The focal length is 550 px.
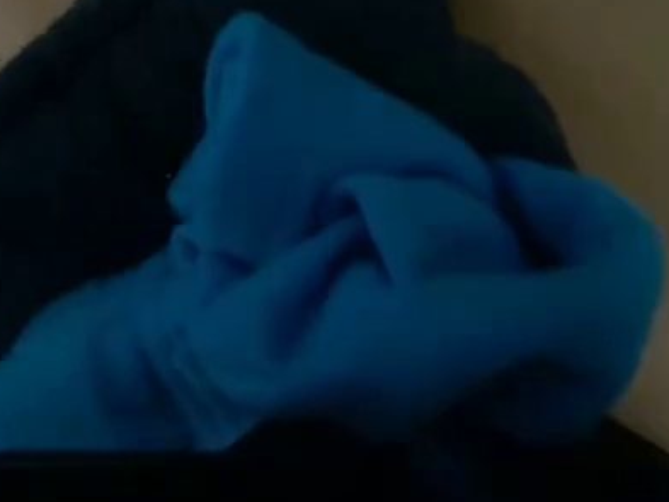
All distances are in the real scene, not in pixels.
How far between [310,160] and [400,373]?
34mm

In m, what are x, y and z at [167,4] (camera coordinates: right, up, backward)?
(-0.031, 0.046, -0.104)

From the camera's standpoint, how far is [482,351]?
0.227 ft

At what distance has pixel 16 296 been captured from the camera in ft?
0.38

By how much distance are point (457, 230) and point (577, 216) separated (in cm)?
1.6

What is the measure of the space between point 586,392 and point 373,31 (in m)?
0.07

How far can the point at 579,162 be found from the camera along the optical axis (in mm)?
91

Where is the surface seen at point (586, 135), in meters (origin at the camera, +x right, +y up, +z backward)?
(0.041, 0.019, -0.088)

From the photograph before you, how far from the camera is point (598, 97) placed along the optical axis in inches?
3.31

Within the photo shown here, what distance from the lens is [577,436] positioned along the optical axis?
0.06m

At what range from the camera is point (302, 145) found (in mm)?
84

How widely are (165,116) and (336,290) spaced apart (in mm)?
54

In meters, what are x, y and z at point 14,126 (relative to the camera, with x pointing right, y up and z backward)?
(-0.061, 0.024, -0.108)

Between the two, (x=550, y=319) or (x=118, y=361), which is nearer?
(x=550, y=319)

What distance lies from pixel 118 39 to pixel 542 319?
9.1cm

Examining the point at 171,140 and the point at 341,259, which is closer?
the point at 341,259

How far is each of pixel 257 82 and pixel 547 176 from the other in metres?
0.04

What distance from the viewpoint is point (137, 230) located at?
4.42 inches

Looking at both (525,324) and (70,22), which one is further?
(70,22)

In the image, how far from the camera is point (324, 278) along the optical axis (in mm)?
79

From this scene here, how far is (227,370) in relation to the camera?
0.262 ft
